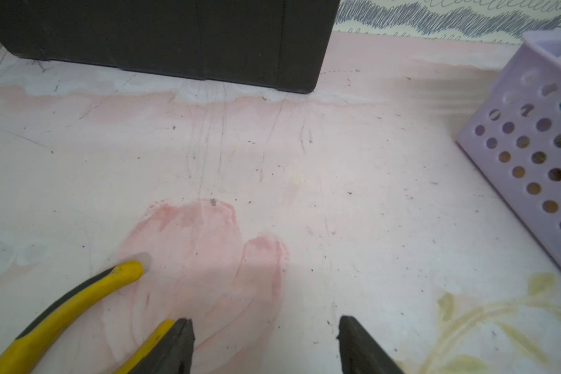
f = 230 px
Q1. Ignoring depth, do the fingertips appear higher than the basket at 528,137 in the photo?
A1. nope

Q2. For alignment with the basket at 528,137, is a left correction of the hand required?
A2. nope

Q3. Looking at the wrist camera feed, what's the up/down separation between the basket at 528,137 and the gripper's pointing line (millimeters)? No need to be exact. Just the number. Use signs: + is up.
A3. +50

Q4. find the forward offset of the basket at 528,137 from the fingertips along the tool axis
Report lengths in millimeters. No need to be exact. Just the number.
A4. 106

